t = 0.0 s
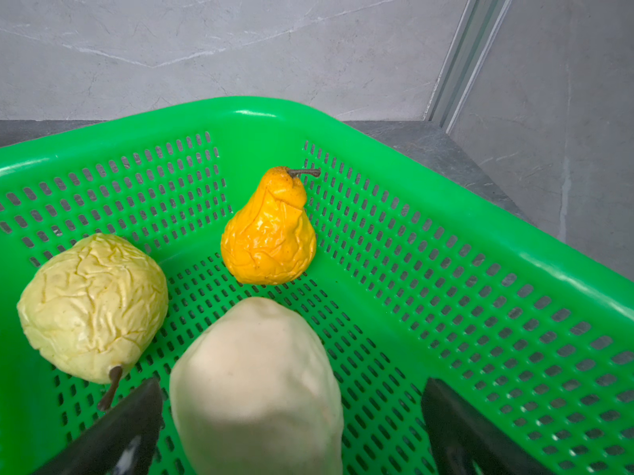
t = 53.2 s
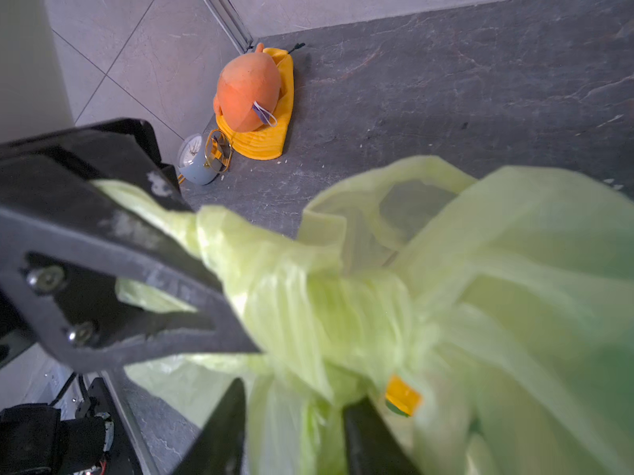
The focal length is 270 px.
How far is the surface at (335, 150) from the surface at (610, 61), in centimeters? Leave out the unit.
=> 27.7
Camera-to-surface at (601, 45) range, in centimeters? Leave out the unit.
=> 27.8
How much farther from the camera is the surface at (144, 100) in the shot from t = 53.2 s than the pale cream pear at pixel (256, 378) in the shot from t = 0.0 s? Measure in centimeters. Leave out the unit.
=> 45.4
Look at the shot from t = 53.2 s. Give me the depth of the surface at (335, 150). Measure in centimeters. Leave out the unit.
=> 38.7
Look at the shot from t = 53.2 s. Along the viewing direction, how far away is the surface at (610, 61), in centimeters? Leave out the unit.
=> 27.0
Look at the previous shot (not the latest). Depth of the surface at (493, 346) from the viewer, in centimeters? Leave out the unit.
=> 14.6
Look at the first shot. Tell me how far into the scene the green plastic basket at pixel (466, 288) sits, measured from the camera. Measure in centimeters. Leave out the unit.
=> 14.7
